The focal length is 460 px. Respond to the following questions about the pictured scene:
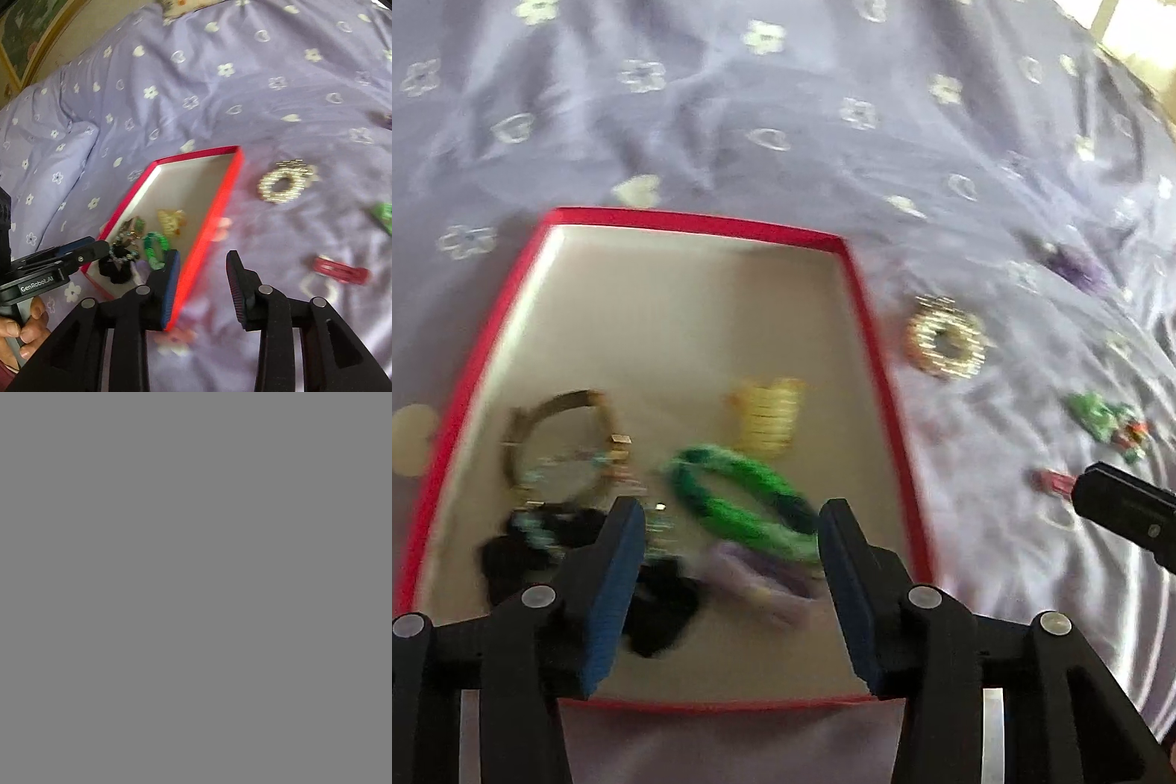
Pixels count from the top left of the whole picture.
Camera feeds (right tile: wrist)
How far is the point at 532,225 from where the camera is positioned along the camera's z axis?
276 millimetres

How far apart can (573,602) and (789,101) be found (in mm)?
499

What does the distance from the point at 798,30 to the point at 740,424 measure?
1.484 feet

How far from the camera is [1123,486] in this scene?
0.449 feet

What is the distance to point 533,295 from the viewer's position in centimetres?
24.6

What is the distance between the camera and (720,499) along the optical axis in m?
0.19

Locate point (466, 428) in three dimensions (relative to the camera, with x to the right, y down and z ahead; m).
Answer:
(-0.145, 0.017, 0.175)

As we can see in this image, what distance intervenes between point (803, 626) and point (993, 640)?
0.11m

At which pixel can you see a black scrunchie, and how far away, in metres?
(512, 561), 0.142 metres

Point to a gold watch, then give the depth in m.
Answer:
[562,442], 0.199 m

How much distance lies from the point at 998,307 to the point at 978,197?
20.5 centimetres

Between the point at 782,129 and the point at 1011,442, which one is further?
the point at 782,129

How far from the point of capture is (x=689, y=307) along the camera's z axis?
10.76 inches

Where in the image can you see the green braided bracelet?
(744, 499)

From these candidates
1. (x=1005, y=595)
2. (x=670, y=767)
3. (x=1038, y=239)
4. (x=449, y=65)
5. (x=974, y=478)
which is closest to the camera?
(x=670, y=767)

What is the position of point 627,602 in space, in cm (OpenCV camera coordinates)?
(-3.2, 4.4, 8.4)

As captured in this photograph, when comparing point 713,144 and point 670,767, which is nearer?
point 670,767

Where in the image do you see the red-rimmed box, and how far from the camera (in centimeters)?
(882,380), 24.2 centimeters

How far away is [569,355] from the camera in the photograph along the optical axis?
0.757 feet

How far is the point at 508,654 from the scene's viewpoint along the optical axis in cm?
5.4

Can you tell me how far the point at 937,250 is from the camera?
380 mm
